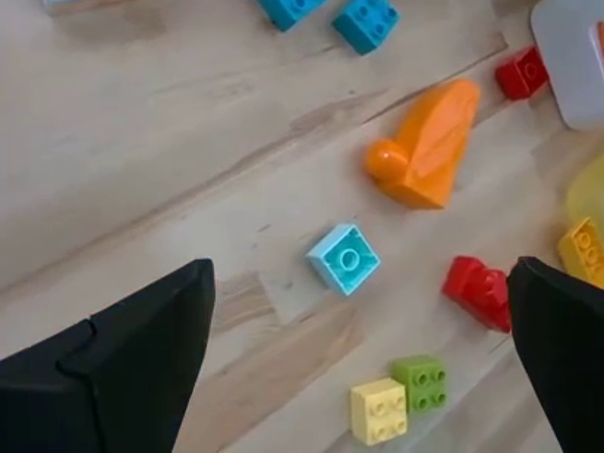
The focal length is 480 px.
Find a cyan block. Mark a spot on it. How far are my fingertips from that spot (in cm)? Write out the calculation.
Where the fingertips would meet: pixel (360, 276), depth ≈ 11.0 cm
Cyan block: pixel (343, 257), depth ≈ 29.8 cm
Ahead = object depth - fingertip depth = 29.8 - 11.0 = 18.8 cm
Right of the fingertips ≈ 0.7 cm
Down from the fingertips ≈ 2.1 cm
Straight-line distance = √(ahead² + right² + down²) = √(18.8² + 0.7² + 2.1²) = 18.9 cm
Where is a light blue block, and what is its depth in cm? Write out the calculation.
Pixel: (365, 21)
Opposite edges: (347, 40), (386, 0)
Size in the image = √((386 - 347)² + (40 - 0)²) = 56 px
Actual size ≈ 3.7 cm
Distance = focal length · actual size / size in the image = 480 · 3.7 / 56 = 31.7 cm
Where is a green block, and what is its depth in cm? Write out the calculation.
Pixel: (418, 371)
Opposite edges: (415, 357), (425, 410)
Size in the image = √((425 - 415)² + (410 - 357)²) = 54 px
Actual size ≈ 3.4 cm
Distance = focal length · actual size / size in the image = 480 · 3.4 / 54 = 30.2 cm
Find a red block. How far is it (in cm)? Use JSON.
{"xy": [477, 283], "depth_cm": 33.8}
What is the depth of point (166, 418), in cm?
8.2
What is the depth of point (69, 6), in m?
0.242
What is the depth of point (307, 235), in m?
0.307
